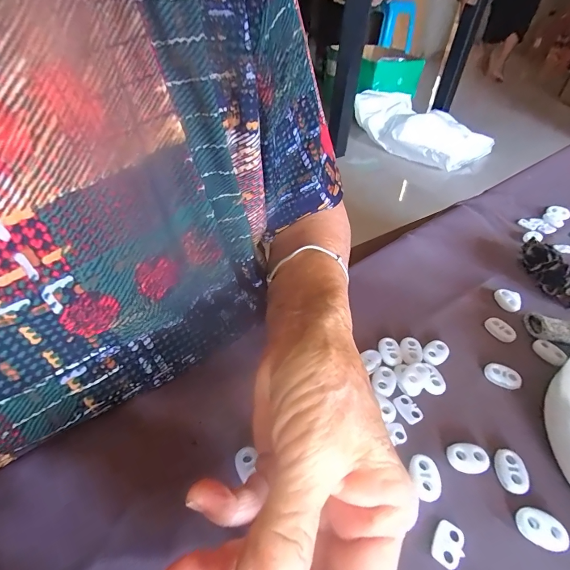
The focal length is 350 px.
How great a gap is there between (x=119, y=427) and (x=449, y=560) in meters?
0.184

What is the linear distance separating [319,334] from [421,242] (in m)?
0.235

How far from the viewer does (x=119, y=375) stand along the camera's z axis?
0.198 m

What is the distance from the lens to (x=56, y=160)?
13.7 cm

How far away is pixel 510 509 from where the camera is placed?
18.5 centimetres

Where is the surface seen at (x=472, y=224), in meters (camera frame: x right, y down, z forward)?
(0.206, -0.066, 0.388)

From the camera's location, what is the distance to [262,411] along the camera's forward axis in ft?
0.569

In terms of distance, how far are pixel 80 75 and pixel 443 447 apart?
0.841 ft

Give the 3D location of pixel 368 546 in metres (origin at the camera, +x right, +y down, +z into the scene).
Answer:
(0.031, 0.097, 0.131)

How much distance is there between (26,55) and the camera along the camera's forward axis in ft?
0.411

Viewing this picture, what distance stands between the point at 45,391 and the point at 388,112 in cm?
217.9

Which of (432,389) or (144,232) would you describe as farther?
(432,389)

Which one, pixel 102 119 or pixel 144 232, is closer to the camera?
pixel 102 119

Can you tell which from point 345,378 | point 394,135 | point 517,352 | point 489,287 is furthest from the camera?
point 394,135

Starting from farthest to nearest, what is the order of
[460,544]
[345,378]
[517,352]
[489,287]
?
[489,287] → [517,352] → [460,544] → [345,378]

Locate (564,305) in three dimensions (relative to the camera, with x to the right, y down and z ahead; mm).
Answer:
(234, 17, 296)

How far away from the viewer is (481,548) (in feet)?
0.559

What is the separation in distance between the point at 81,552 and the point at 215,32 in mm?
256

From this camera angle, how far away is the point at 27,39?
125 mm

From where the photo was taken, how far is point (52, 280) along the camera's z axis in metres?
0.152

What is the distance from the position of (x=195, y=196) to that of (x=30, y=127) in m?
0.074

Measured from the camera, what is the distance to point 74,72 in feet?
0.449

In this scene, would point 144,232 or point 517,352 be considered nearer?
point 144,232
